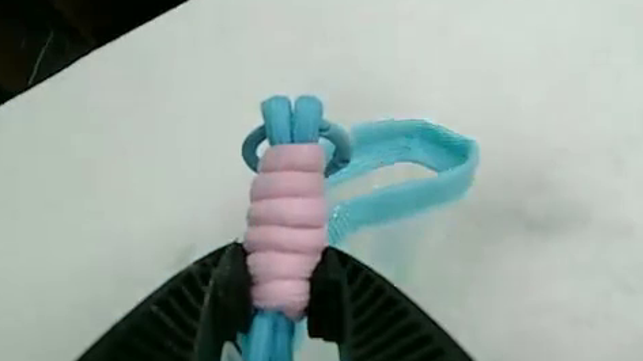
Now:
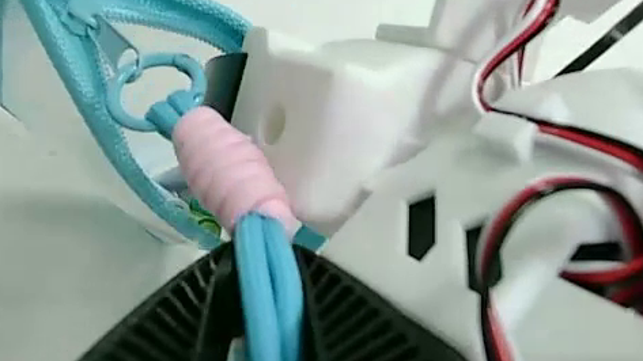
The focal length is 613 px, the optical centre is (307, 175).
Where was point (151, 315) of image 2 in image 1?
on the gripper
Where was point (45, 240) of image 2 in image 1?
out of view
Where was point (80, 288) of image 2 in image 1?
out of view
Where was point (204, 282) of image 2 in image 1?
on the gripper
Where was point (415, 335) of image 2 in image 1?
on the gripper
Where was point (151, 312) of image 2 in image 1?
on the gripper
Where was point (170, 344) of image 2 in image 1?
on the gripper
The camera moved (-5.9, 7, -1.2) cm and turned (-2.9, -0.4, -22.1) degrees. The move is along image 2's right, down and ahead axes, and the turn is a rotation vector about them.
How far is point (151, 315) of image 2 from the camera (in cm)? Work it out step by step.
Match in image 1: it moves with the camera, so can't triangulate
Depth ≈ 10.7 cm
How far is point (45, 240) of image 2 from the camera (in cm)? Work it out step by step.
Match in image 1: out of view, so can't triangulate
Depth ≈ 38.7 cm
